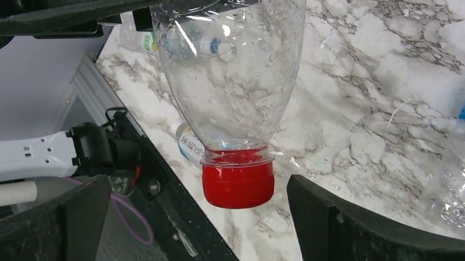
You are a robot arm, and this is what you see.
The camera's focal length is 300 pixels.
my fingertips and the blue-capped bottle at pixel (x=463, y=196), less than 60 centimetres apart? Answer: yep
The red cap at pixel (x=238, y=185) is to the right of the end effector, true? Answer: yep
